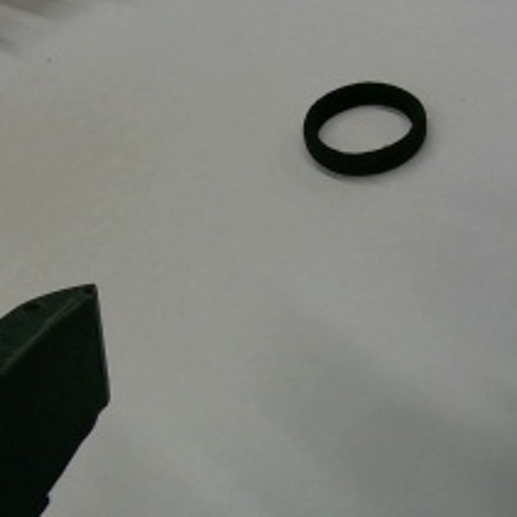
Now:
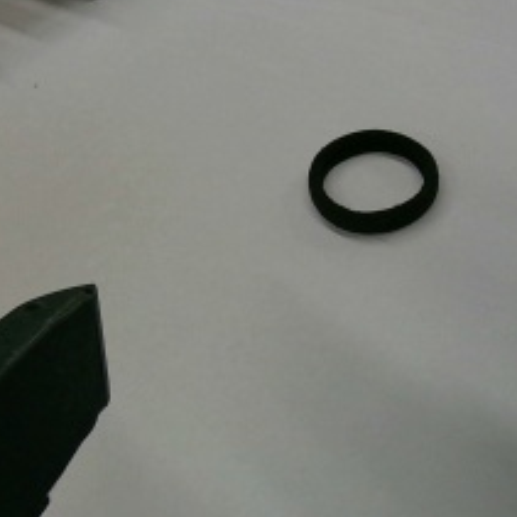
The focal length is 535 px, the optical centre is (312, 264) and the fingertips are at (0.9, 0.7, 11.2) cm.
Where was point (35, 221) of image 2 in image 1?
[46, 177]
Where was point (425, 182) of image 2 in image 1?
[413, 126]
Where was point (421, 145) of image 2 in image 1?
[410, 93]
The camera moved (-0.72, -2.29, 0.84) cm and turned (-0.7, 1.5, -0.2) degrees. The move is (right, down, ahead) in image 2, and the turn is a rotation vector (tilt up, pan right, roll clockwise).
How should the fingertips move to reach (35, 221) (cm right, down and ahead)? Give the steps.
Match in image 1: (46, 177)
Lens distortion: small
Corrected for the turn = (46, 177) rotated by (0.7, -1.5, 0.2) degrees = (28, 168)
Parallax in y = 168 − 221 = -53 px
Pixels from centre = 168 − 264 = -96 px
Depth = (focal length × move down − pixels from centre × move ahead) ÷ parallax = (535 × (-2.29) − (-96) × 0.84) ÷ (-53) = (-1225.15 − (-80.64)) ÷ (-53) = -1144.51 ÷ (-53) = 21.6 cm
Right of the camera = (x − centre x) × depth ÷ focal length = (35 − 312) × 21.6 ÷ 535 = -11.2 cm
Down from the camera = (y − centre y) × depth ÷ focal length = (221 − 264) × 21.6 ÷ 535 = -1.7 cm
From the fingertips = (right, down, depth) − fingertips = (-11.2, -1.7, 21.6) − (0.9, 0.7, 11.2) = (-12.1, -2.4, 10.4) cm
Is that point where the fingertips would close? no
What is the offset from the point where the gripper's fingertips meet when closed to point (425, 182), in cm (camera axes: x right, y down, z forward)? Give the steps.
Match in image 1: (413, 126)
Lens distortion: small
Corrected for the turn = (413, 126) rotated by (0.7, -1.5, 0.2) degrees = (399, 120)
Parallax in y = 120 − 182 = -62 px
Pixels from centre = 120 − 264 = -144 px
Depth = (focal length × move down − pixels from centre × move ahead) ÷ parallax = (535 × (-2.29) − (-144) × 0.84) ÷ (-62) = (-1225.15 − (-120.96)) ÷ (-62) = -1104.19 ÷ (-62) = 17.8 cm
Right of the camera = (x − centre x) × depth ÷ focal length = (425 − 312) × 17.8 ÷ 535 = 3.8 cm
Down from the camera = (y − centre y) × depth ÷ focal length = (182 − 264) × 17.8 ÷ 535 = -2.7 cm
From the fingertips = (right, down, depth) − fingertips = (3.8, -2.7, 17.8) − (0.9, 0.7, 11.2) = (2.9, -3.4, 6.6) cm
Is that point where the fingertips would close? no
